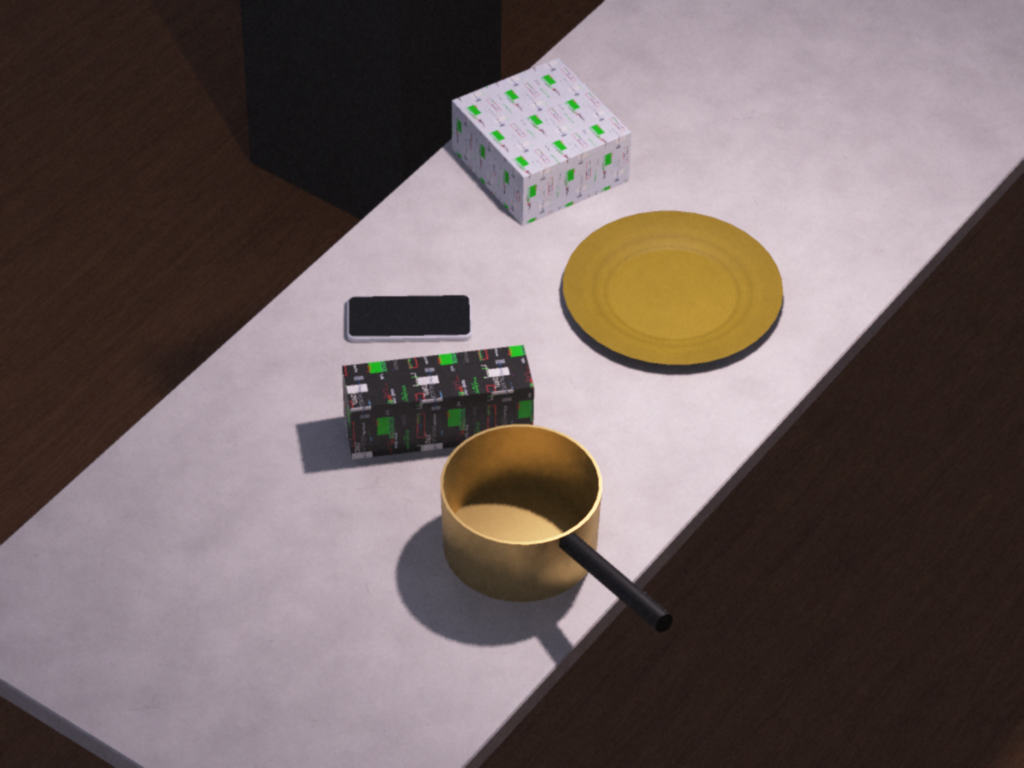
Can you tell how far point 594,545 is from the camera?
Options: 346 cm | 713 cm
346 cm
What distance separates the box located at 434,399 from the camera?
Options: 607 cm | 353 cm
353 cm
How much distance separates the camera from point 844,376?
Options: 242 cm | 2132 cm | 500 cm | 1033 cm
500 cm
